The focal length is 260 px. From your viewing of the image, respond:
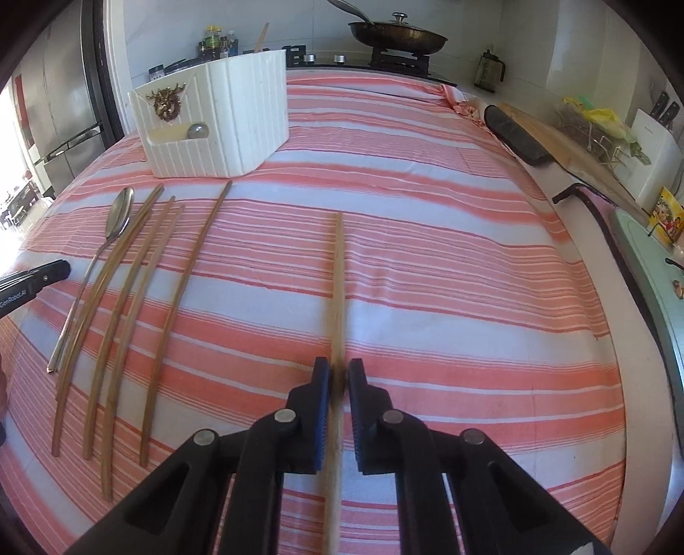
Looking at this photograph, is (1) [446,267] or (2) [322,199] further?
(2) [322,199]

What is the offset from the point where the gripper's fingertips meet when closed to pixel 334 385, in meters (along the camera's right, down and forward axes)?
(-0.003, 0.007, -0.008)

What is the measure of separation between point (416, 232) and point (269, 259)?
0.110 meters

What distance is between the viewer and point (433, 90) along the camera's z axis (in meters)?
0.432

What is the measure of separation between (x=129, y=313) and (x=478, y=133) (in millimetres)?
546

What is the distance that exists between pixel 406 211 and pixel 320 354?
0.138 m

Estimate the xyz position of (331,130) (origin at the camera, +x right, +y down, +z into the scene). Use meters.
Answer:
(-0.008, -0.220, 0.302)

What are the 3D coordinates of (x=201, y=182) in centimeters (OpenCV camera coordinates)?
(-14.0, -11.6, 22.7)

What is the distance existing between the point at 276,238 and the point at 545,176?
32.8 centimetres

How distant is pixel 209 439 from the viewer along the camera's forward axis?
62mm

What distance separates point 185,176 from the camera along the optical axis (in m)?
0.237

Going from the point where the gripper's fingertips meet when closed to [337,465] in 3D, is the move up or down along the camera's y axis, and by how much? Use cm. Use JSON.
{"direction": "down", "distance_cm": 4.0}

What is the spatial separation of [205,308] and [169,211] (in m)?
0.130

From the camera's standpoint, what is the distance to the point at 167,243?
0.574 feet

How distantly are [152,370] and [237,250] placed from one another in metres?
0.099

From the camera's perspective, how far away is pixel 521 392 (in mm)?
118

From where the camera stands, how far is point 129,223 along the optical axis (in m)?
0.194

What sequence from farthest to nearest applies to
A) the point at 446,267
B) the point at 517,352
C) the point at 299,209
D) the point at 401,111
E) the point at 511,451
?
the point at 401,111 → the point at 299,209 → the point at 446,267 → the point at 517,352 → the point at 511,451

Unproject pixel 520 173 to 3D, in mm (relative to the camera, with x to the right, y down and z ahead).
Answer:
(254, -169, 270)

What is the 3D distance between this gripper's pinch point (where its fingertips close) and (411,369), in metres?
0.038

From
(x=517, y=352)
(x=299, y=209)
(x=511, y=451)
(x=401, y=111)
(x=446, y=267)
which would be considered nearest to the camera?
(x=511, y=451)

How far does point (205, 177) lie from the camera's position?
234 mm

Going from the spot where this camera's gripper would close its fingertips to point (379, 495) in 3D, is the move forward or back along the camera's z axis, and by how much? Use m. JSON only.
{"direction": "back", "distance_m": 0.037}

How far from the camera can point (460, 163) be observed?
26.4 cm

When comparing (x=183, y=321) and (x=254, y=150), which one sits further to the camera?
(x=254, y=150)

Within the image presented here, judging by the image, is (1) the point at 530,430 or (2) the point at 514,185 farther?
(2) the point at 514,185

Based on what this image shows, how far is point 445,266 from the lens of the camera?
0.560ft
